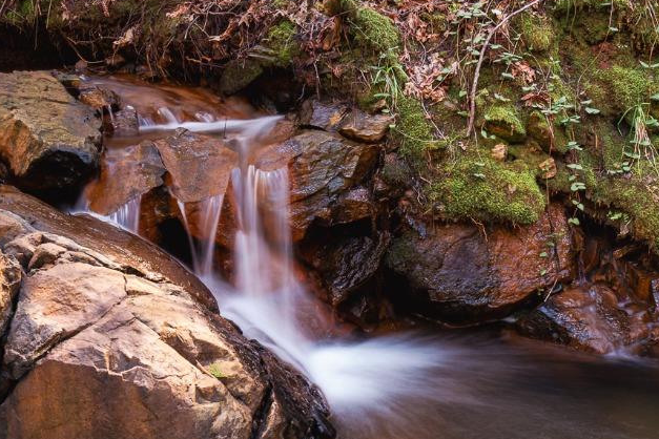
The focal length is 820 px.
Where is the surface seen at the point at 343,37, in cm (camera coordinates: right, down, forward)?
(10, -154, 739)

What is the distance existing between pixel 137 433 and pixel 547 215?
13.1 ft

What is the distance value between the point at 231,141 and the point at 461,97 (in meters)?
1.93

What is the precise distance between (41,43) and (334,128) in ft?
12.3

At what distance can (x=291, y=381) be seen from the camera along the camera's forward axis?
5.22 m

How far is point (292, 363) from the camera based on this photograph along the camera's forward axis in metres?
5.81

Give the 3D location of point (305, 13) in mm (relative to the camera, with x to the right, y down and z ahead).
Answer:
(-237, -1821, 7707)

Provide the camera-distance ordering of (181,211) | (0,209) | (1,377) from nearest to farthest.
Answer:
(1,377), (0,209), (181,211)

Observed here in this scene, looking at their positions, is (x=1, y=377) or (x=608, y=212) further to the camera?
(x=608, y=212)

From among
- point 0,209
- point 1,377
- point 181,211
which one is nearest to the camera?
point 1,377

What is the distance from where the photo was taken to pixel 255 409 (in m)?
4.53

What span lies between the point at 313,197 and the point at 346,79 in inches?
50.8

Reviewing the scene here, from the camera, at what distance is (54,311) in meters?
4.27

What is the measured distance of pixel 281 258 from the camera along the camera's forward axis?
6528mm

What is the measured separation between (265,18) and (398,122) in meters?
1.85

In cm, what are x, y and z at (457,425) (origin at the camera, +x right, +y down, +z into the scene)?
(84, 137, 537)

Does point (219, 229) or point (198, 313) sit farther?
point (219, 229)

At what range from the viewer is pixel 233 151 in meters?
6.85

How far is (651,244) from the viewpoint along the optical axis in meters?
6.69

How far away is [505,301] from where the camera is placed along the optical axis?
21.4 ft

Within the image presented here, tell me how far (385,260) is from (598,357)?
179 cm

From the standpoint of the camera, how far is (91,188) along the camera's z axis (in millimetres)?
6405
